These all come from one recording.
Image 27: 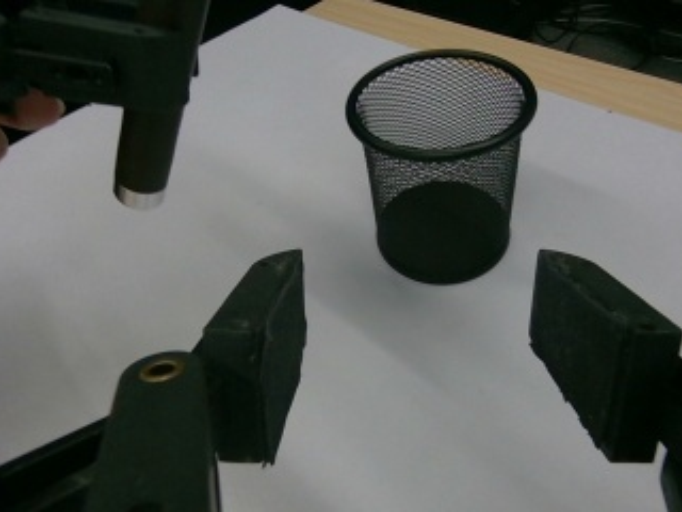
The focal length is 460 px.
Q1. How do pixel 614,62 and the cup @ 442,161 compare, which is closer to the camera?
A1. cup @ 442,161

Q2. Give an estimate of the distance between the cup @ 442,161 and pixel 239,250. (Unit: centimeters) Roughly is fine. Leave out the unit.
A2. 17

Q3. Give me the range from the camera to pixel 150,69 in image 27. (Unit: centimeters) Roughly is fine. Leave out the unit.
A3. 14

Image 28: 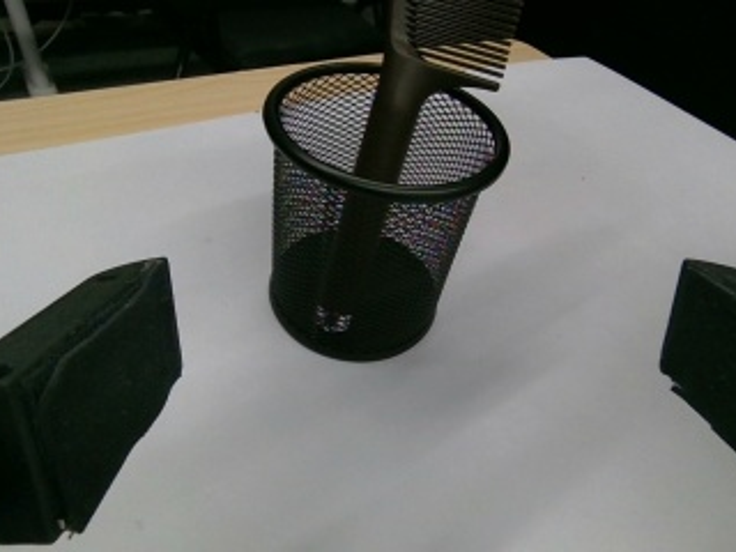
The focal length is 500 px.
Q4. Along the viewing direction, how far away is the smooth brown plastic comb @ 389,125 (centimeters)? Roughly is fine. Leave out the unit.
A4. 16

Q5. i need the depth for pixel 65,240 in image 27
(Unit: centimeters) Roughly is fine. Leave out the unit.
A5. 35

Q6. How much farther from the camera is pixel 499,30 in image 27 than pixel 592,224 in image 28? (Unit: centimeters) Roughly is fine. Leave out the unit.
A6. 118

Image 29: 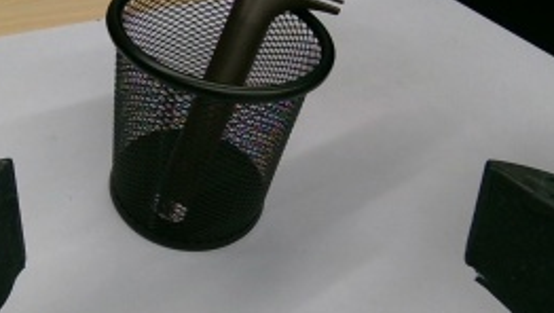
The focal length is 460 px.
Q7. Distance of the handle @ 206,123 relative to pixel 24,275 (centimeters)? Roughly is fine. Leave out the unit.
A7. 11

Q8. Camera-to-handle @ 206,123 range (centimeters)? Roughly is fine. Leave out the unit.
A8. 17

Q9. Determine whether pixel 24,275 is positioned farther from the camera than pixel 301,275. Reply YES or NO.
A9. NO

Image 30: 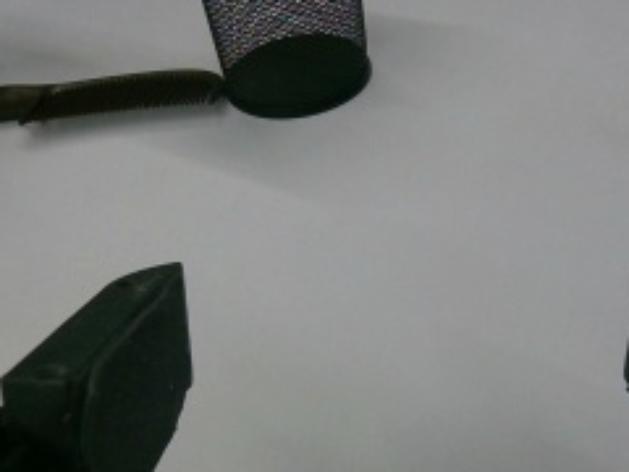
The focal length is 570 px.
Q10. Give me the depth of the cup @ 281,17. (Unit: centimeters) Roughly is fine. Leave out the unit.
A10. 27

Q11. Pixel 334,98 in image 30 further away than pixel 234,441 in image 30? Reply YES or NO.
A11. YES

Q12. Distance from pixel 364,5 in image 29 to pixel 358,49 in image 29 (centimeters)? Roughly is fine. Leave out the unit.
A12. 9

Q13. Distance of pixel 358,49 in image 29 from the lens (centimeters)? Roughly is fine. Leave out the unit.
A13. 41

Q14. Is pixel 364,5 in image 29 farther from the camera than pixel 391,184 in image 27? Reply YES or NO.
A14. YES

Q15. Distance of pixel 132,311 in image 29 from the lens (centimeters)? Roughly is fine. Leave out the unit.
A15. 19

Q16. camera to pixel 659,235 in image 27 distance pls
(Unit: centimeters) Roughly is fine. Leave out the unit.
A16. 26

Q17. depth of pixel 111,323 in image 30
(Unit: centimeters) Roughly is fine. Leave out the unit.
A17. 8

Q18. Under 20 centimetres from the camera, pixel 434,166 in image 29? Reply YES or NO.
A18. NO

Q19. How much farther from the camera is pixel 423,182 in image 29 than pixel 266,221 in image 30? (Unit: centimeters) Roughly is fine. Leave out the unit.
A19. 5

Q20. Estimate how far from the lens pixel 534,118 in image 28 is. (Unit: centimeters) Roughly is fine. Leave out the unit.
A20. 42

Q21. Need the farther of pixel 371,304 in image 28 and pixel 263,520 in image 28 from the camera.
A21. pixel 371,304 in image 28

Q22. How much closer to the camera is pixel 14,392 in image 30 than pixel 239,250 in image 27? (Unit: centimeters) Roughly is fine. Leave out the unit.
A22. 25

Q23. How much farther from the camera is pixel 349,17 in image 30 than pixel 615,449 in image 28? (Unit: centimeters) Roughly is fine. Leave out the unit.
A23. 7

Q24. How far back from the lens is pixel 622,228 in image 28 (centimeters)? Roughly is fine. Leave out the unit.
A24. 33

